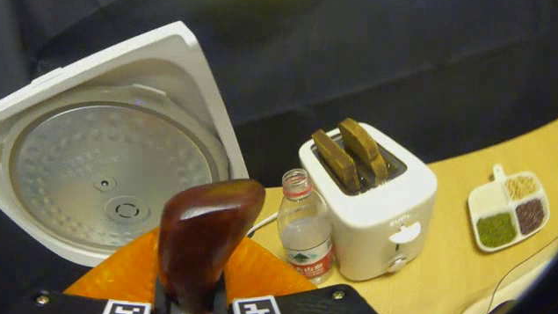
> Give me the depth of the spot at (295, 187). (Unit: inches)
11.0
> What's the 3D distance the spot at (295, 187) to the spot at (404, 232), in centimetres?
13.5
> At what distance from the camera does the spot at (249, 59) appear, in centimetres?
50.6
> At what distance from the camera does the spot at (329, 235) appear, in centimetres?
30.9
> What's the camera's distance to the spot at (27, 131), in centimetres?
13.4
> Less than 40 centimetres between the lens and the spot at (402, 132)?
nope
